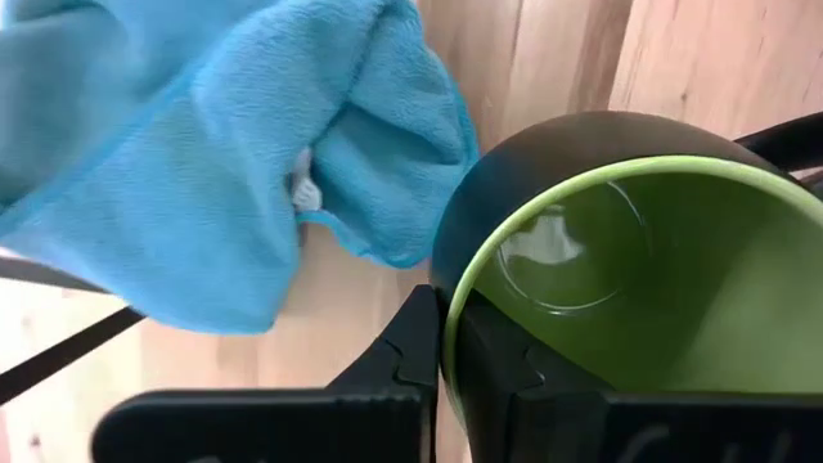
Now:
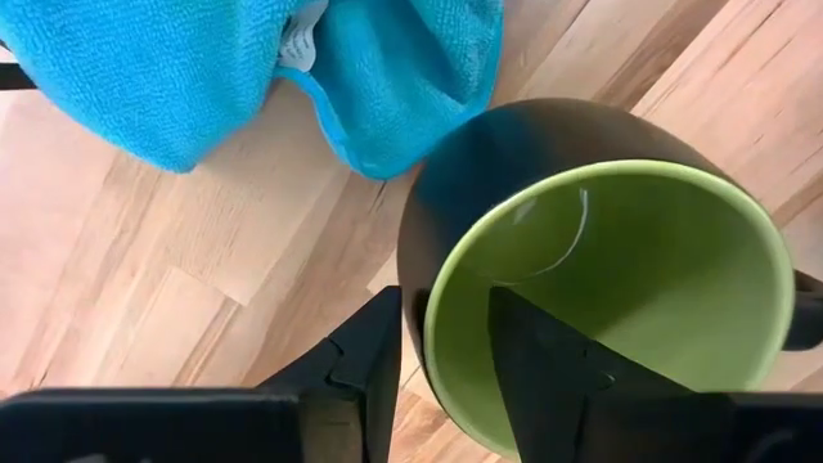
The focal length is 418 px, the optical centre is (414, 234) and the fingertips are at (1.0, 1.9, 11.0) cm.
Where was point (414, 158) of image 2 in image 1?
[437, 231]
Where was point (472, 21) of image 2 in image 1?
[427, 98]
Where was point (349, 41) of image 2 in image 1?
[339, 168]
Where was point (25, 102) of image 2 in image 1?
[146, 329]
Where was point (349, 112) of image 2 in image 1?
[365, 222]
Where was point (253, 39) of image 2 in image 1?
[270, 205]
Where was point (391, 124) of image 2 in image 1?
[402, 213]
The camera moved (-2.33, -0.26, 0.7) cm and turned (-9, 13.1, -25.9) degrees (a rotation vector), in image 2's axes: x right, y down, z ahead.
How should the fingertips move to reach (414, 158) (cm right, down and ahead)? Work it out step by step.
In image 1: (437, 231)
Lens distortion: small
Without the rotation = (437, 231) rotated by (9, -13.1, 25.9) degrees = (357, 155)
Shift in x = 357 - 414 = -57 px
Pixels from centre = 357 - 414 = -57 px
Depth = (focal length × move right - pixels from centre × move ahead) / shift = (418 × (-2.33) - (-57) × 0.7) / (-57) = (-973.94 - (-39.9)) / (-57) = -934.04 / (-57) = 16.4 cm
Right of the camera = (x - centre x) × depth / focal length = (414 - 414) × 16.4 / 418 = 0.0 cm
Down from the camera = (y - centre y) × depth / focal length = (158 - 234) × 16.4 / 418 = -3.0 cm
Offset = (right, down, depth) - fingertips = (0.0, -3.0, 16.4) - (1.0, 1.9, 11.0) = (-1.0, -4.9, 5.4) cm
If I closed now, would that point be between the fingertips? no
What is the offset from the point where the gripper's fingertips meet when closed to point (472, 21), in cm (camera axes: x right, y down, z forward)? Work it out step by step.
In image 1: (427, 98)
Lens distortion: small
Without the rotation = (427, 98) rotated by (9, -13.1, 25.9) degrees = (409, 22)
Shift in x = 409 - 472 = -63 px
Pixels from centre = 409 - 414 = -5 px
Depth = (focal length × move right - pixels from centre × move ahead) / shift = (418 × (-2.33) - (-5) × 0.7) / (-63) = (-973.94 - (-3.5)) / (-63) = -970.44 / (-63) = 15.4 cm
Right of the camera = (x - centre x) × depth / focal length = (472 - 414) × 15.4 / 418 = 2.1 cm
Down from the camera = (y - centre y) × depth / focal length = (21 - 234) × 15.4 / 418 = -7.8 cm
Offset = (right, down, depth) - fingertips = (2.1, -7.8, 15.4) - (1.0, 1.9, 11.0) = (1.1, -9.7, 4.4) cm
If I closed now, would that point be between the fingertips? no
